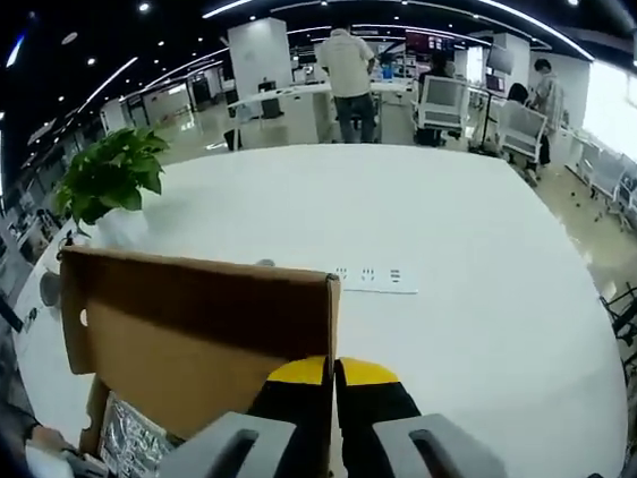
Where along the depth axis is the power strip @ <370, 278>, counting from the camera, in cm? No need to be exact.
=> 35
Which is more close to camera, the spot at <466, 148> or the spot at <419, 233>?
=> spot at <419, 233>
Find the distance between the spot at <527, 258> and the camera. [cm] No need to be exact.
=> 33
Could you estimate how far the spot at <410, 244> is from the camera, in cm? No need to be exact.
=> 39
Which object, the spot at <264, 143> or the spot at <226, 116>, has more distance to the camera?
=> spot at <226, 116>
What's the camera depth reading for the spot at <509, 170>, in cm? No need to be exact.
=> 60
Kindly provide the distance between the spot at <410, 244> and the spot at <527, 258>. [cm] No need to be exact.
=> 25
